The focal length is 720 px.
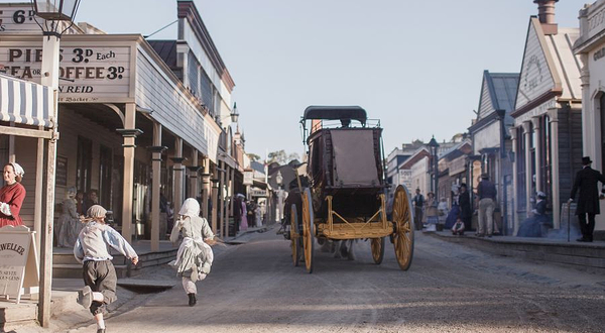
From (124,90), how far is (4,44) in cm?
233

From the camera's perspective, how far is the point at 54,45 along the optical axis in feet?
26.1

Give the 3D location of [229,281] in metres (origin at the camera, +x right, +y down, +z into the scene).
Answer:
(-1.27, 1.98, 12.46)

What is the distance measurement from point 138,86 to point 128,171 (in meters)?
1.67

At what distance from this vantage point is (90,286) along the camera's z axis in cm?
770

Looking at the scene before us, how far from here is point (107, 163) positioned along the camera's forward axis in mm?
20406

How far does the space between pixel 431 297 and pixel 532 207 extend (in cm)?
1665

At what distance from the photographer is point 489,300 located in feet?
29.4

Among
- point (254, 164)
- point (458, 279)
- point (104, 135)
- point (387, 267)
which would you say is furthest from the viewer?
point (254, 164)

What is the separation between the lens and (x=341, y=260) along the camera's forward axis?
16.2 meters

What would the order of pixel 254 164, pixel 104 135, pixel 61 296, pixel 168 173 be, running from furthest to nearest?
pixel 254 164 > pixel 168 173 > pixel 104 135 > pixel 61 296

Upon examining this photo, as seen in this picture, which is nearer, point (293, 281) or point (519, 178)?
point (293, 281)

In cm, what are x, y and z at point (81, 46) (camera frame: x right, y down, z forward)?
(-416, -224, 1350)

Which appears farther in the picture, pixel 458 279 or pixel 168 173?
pixel 168 173

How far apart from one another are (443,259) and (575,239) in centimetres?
316

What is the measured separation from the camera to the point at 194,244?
9.74m

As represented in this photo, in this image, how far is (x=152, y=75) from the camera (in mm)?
15258

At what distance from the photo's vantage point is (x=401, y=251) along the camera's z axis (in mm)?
13328

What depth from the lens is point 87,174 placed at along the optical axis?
1856 cm

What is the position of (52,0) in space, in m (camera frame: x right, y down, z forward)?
(-2.74, -1.82, 7.89)

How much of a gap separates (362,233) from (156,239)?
4553 mm

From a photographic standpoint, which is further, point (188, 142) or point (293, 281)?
point (188, 142)

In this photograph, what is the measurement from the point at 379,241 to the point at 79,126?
809cm
